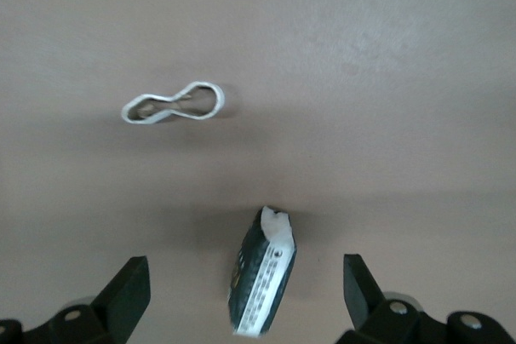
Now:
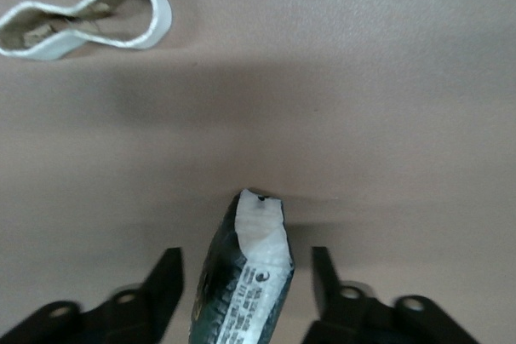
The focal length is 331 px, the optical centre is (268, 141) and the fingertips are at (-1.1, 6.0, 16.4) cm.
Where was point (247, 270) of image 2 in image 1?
[269, 248]
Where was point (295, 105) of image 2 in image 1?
[297, 153]
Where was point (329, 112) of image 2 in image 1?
[318, 158]
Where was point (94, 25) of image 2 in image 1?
[179, 104]
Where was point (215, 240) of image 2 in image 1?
[248, 234]
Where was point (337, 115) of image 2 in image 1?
[323, 159]
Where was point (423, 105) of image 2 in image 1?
[376, 153]
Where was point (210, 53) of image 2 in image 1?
[246, 120]
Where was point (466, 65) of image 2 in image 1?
[401, 129]
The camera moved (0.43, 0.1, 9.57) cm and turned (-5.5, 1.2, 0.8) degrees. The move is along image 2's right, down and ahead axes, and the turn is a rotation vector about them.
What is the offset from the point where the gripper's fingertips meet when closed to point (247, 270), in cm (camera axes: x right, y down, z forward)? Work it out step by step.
Same point in image 1: (269, 248)
Lens distortion: small
Without the rotation = (269, 248) rotated by (5.5, -1.2, -0.8) degrees = (263, 214)
Shift in y = 214 - 270 = -56 px
Pixels from centre = 214 - 141 = 73 px
Depth = (focal length · move down - pixels from centre · move ahead) / shift = (331 · 0.1 - 73 · 9.57) / (-56) = (33.1 - 698.61) / (-56) = -665.51 / (-56) = 11.9 cm
Right of the camera = (x - centre x) · depth / focal length = (247 - 268) · 11.9 / 331 = -0.8 cm
Down from the camera = (y - centre y) · depth / focal length = (270 - 141) · 11.9 / 331 = 4.6 cm
From the fingertips = (right, down, depth) - fingertips = (-0.8, 4.6, 11.9) - (-1.1, 6.0, 16.4) = (0.3, -1.4, -4.5) cm
Between the fingers? no
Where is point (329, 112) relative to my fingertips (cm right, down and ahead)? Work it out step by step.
Same point in image 1: (318, 158)
Lens distortion: small
Without the rotation = (318, 158) rotated by (5.5, -1.2, -0.8) degrees = (311, 126)
Shift in x = 311 - 329 = -18 px
Pixels from centre = 311 - 268 = 43 px
Depth = (focal length · move right - pixels from centre · move ahead) / shift = (331 · 0.43 - 43 · 9.57) / (-18) = (142.33 - 411.51) / (-18) = -269.18 / (-18) = 15.0 cm
Right of the camera = (x - centre x) · depth / focal length = (329 - 268) · 15.0 / 331 = 2.8 cm
Down from the camera = (y - centre y) · depth / focal length = (112 - 141) · 15.0 / 331 = -1.3 cm
From the fingertips = (right, down, depth) - fingertips = (2.8, -1.3, 15.0) - (-1.1, 6.0, 16.4) = (3.9, -7.3, -1.4) cm
Between the fingers? no
